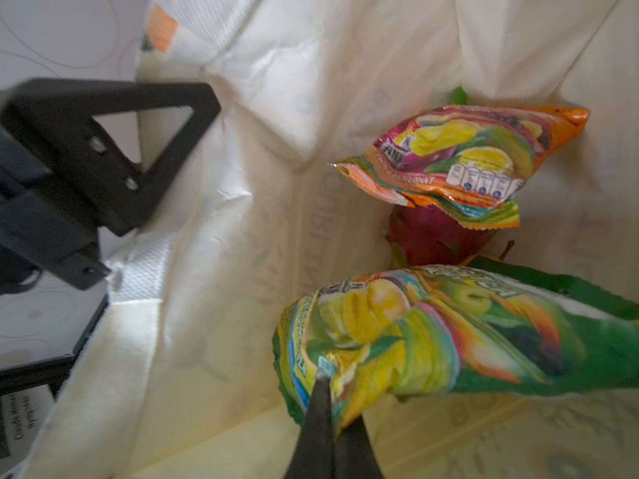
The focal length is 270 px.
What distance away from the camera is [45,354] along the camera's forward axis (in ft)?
1.845

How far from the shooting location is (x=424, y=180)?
0.164 metres

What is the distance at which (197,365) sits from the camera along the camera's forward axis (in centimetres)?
14.9

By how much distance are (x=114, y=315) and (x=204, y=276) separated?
0.043 metres

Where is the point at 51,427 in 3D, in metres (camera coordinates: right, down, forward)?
(-0.107, 0.071, 0.114)

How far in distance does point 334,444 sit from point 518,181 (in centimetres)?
15.4

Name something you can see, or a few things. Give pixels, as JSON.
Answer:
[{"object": "green packet", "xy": [490, 332]}]

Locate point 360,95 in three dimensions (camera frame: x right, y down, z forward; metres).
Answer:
(0.030, -0.096, 0.189)

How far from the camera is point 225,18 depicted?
12.0 centimetres

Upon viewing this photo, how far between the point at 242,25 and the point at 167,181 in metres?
0.085

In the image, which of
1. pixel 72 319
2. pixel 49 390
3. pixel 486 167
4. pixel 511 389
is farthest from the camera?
pixel 49 390

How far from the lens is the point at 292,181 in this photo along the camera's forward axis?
8.52 inches

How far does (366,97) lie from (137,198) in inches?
6.23

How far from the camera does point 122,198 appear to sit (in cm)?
14.2

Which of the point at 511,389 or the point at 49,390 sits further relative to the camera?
the point at 49,390

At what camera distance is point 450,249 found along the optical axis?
0.211 metres

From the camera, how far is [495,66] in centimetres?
16.6
